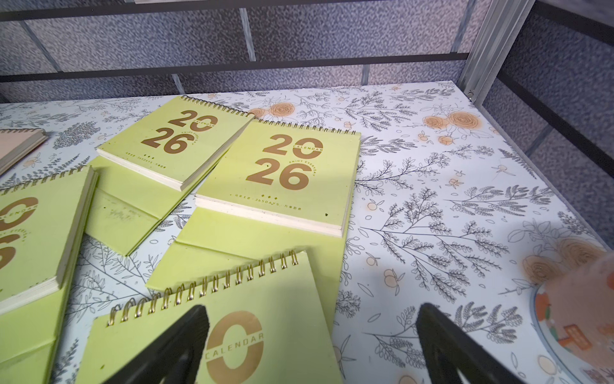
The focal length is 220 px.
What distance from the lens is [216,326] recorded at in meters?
0.141

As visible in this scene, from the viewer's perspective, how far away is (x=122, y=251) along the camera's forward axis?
0.636 feet

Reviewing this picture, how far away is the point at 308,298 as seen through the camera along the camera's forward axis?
0.145m

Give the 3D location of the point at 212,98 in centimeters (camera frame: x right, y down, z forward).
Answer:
(-16.9, -15.4, 37.2)

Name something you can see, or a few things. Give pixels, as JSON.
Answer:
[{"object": "white lid", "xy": [578, 299]}]

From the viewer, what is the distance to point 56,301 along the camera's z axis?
16.3 centimetres

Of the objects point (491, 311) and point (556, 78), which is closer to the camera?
point (491, 311)

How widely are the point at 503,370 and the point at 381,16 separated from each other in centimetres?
44.1

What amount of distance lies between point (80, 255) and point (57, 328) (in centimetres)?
6.4

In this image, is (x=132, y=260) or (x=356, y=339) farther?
(x=132, y=260)

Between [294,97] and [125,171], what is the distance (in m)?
0.255

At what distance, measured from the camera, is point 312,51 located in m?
0.390

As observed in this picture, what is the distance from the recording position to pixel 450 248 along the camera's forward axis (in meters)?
0.186

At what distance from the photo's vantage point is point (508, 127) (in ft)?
1.165

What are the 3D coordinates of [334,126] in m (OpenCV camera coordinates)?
(0.035, -0.088, 0.304)

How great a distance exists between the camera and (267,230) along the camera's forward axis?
0.198 m

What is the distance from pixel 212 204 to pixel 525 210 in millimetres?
304

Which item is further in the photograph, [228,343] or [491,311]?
[491,311]
